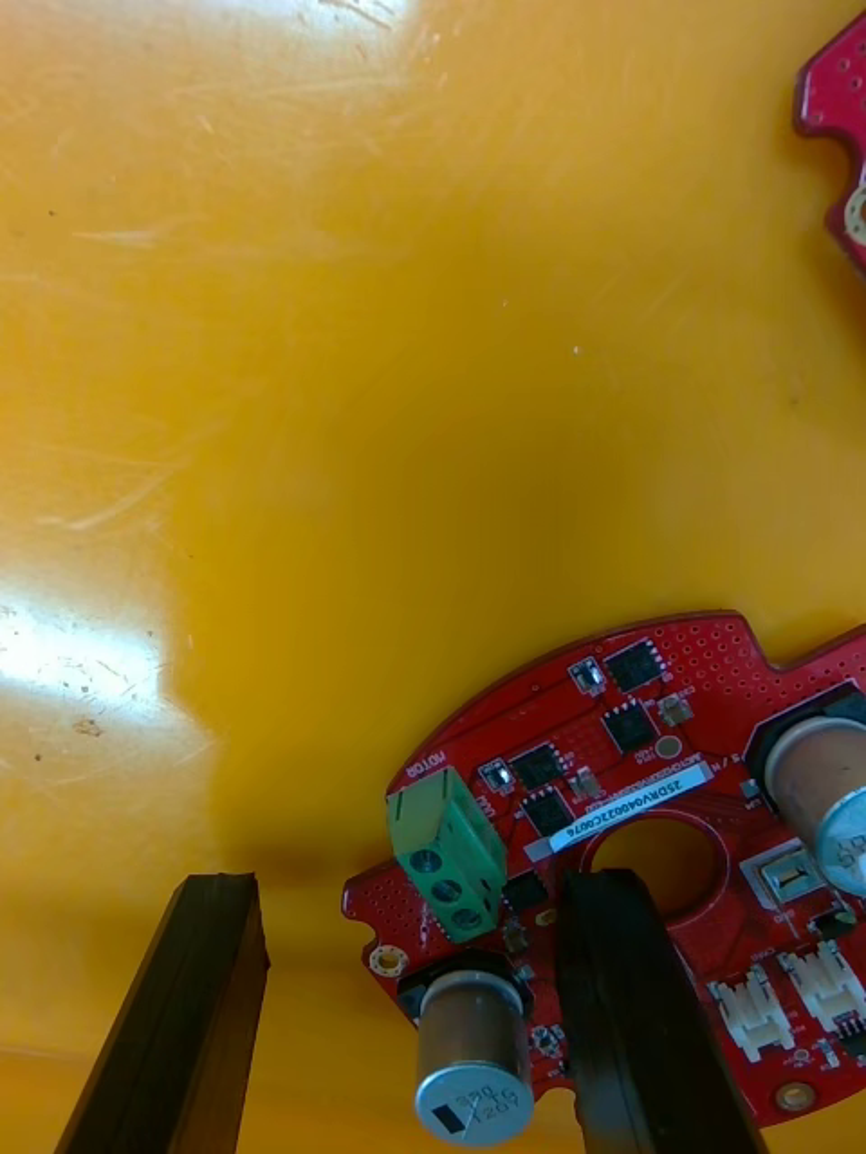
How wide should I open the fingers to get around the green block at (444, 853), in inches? Around 0.5 inches
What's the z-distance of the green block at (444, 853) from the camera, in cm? Around 9.1 centimetres
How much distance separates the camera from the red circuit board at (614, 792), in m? Around 0.098 metres
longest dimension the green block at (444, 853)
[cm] Around 2.2 centimetres
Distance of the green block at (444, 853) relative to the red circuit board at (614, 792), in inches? Around 1.0 inches
